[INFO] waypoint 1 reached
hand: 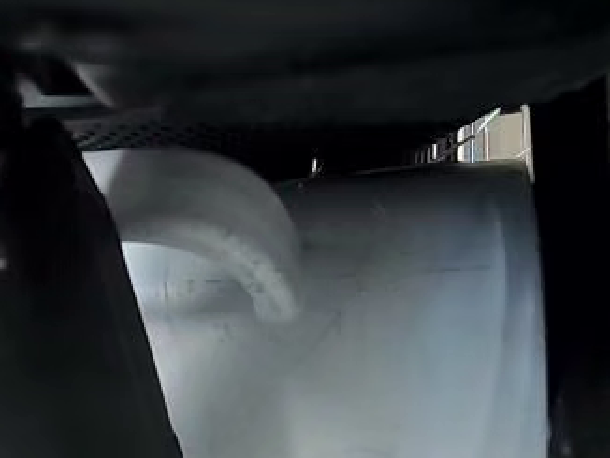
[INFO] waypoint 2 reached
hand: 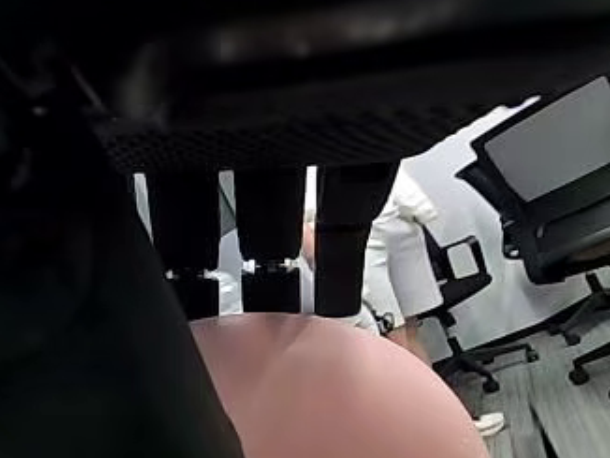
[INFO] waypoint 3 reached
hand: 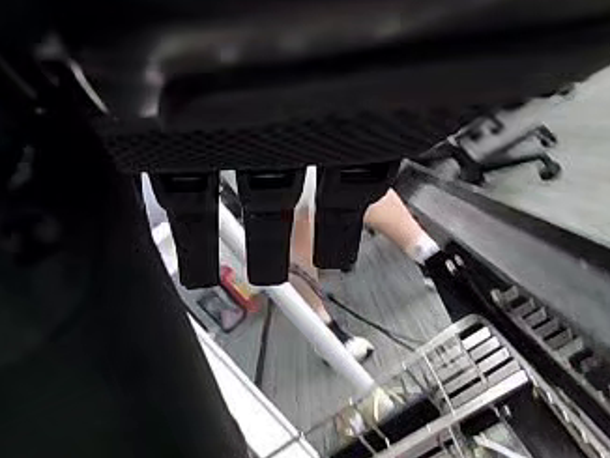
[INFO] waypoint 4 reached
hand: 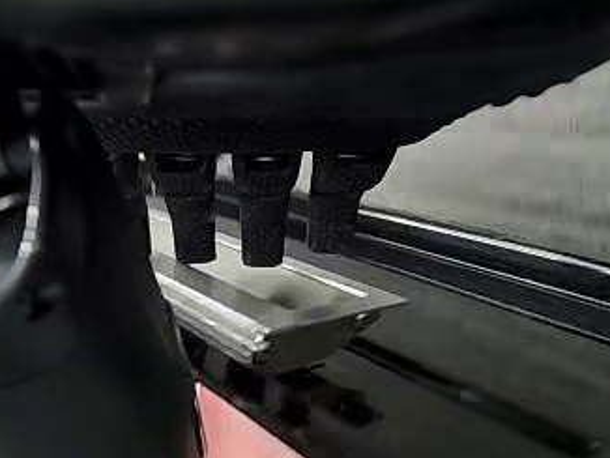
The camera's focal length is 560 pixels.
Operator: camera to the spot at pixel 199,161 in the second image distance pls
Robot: That's 8.0 cm.
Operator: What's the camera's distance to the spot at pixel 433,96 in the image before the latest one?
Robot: Around 6.1 cm.
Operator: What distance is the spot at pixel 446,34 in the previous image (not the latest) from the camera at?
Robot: 5.3 cm from the camera.
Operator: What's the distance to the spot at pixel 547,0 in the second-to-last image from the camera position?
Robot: Somewhere near 5.1 cm.
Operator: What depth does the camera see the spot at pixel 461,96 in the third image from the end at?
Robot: Approximately 6.7 cm.
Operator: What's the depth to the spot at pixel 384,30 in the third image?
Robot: It's roughly 5.1 cm from the lens.
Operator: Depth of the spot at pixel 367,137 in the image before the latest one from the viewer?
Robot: Looks like 7.4 cm.
